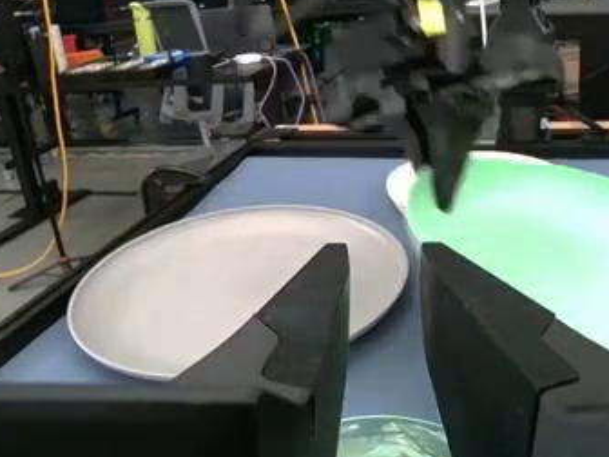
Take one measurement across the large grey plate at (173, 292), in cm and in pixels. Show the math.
Actual span ≈ 26.0 cm
Edge pixels: (70, 322), (403, 249)
Span in the image = √((403 − 70)² + (322 − 249)²) = 341 px
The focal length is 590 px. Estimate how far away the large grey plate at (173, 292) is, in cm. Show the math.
Depth = focal length × actual span ÷ span in the image = 590 × 26.0 ÷ 341 = 45.0 cm
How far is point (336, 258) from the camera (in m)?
0.10
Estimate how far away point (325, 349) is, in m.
0.07
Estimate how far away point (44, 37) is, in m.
2.34
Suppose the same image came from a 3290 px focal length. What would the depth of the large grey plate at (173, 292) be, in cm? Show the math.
Depth = focal length × actual span ÷ span in the image = 3290 × 26.0 ÷ 341 = 250.9 cm
